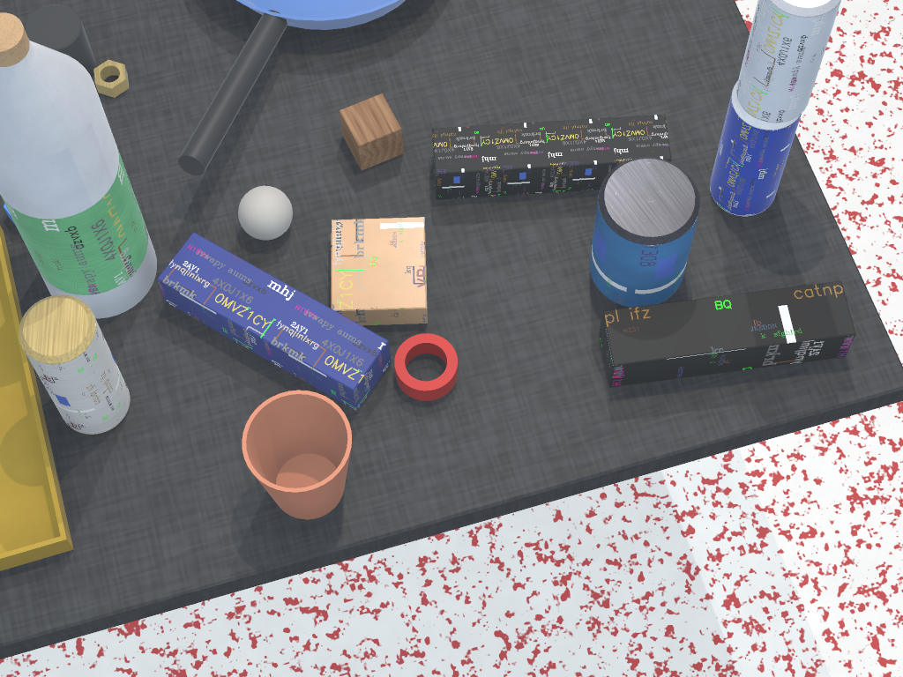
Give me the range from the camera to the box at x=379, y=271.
approximately 1.27m

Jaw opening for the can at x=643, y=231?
approximately 0.07m

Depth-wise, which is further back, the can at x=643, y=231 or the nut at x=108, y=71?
the nut

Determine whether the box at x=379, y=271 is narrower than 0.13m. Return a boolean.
true

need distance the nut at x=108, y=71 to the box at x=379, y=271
approximately 0.31m

